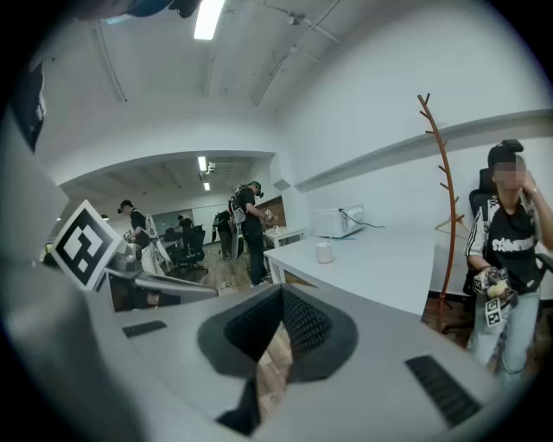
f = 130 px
Operator: how far is it the surface at (201, 248) to the surface at (225, 166)
Measure in millimetres.
Robot: 2496
Operator: how far is it the surface at (346, 234) to the surface at (387, 195)
Measure in millimetres.
Robot: 612
Operator: how far is it the surface at (223, 189) to the surface at (375, 217)
Measure in millimetres.
Robot: 6090
Operator: Ranking the surface at (346, 234) and the surface at (225, 166) by distance from the camera, which comes out farther?
Robot: surface at (225, 166)
Operator: what depth is the surface at (383, 175) at
Measure in millimetres.
Robot: 1050
